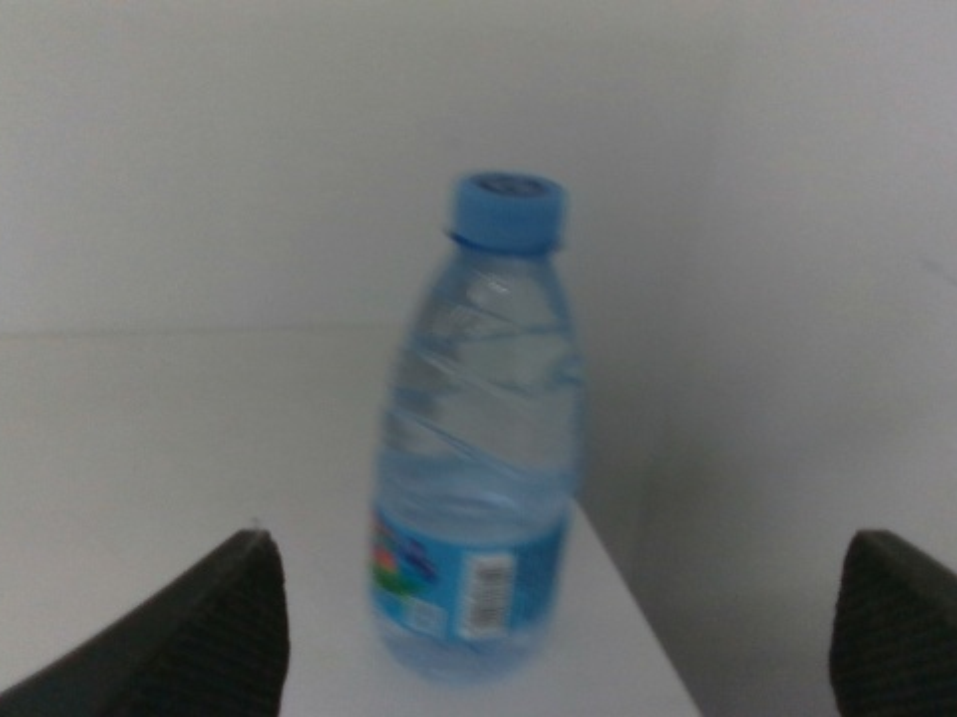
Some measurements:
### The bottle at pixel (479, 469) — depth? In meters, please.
0.267 m

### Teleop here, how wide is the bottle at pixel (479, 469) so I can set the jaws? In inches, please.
2.5 in

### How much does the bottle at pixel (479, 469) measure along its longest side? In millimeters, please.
160 mm

